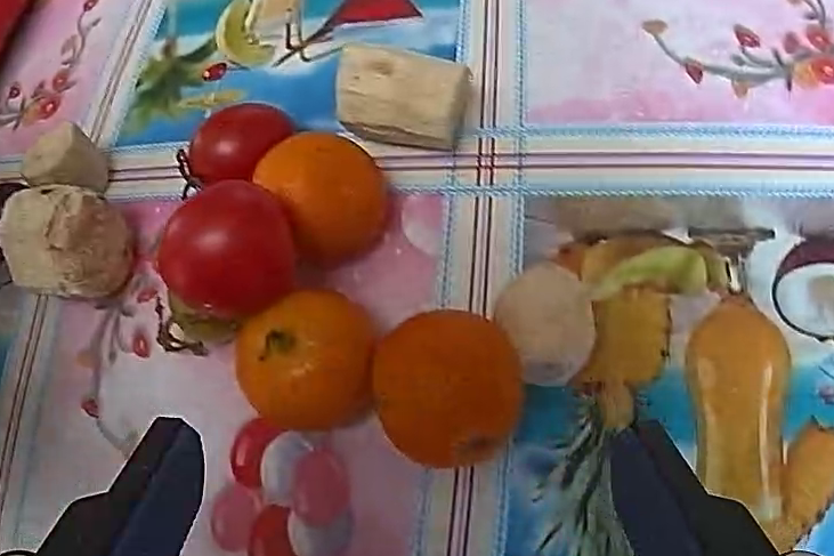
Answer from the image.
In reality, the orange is 3.3 centimetres wide.
